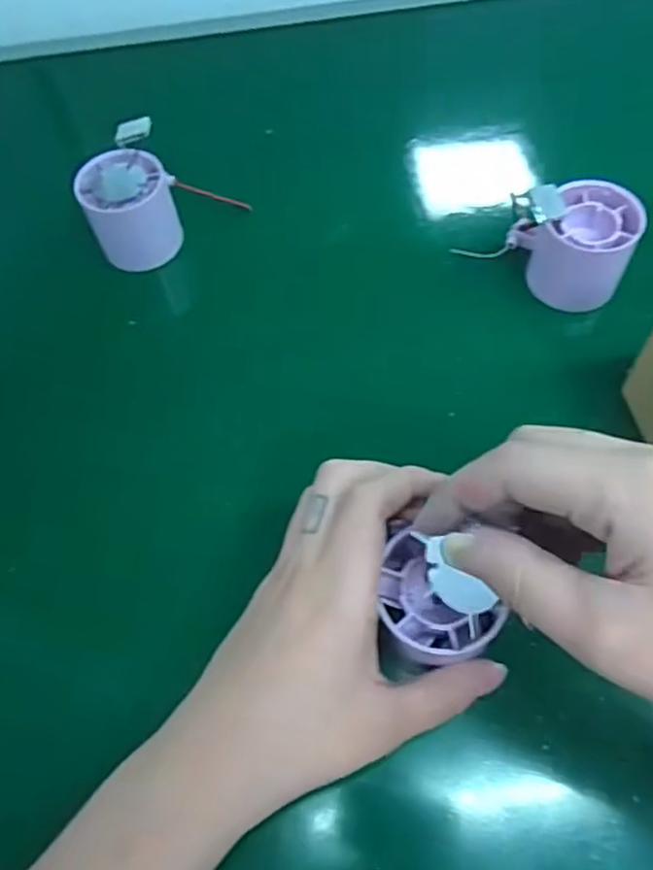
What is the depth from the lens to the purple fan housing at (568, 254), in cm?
39.8
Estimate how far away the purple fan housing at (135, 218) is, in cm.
43.3
